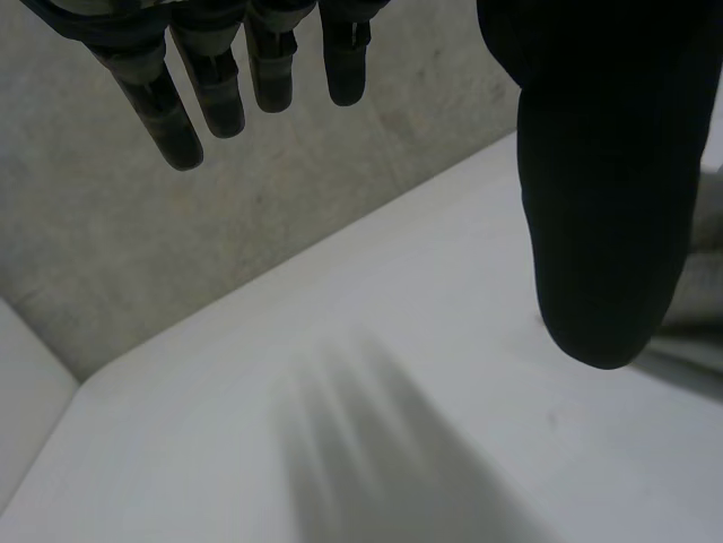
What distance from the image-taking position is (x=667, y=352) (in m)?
0.215

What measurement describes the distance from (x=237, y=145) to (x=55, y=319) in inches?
13.91

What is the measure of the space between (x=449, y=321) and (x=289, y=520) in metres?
0.168

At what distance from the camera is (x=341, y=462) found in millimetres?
255

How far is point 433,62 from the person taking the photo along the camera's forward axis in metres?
0.677

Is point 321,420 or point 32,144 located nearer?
point 321,420

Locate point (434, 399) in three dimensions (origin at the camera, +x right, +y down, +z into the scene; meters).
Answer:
(0.043, 0.074, 0.263)

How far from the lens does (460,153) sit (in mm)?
727

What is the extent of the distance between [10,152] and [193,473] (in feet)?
1.630

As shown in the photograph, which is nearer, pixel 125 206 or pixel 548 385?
pixel 548 385

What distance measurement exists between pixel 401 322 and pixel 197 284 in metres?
0.411

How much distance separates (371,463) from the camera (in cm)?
24.3

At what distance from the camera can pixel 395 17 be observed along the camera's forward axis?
64.4 centimetres

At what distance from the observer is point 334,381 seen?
330 mm

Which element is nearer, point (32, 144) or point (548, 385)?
point (548, 385)

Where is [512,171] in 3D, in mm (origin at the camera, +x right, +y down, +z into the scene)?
(190, -132, 562)

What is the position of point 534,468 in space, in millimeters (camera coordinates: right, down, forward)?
(76, 85, 194)

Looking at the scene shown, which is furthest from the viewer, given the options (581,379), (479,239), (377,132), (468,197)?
(377,132)

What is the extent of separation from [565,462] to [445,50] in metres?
0.648

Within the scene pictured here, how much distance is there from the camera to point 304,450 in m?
0.279

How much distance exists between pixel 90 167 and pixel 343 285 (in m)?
0.384

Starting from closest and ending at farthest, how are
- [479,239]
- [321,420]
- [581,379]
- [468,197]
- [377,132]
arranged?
1. [581,379]
2. [321,420]
3. [479,239]
4. [468,197]
5. [377,132]

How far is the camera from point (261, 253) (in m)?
0.675
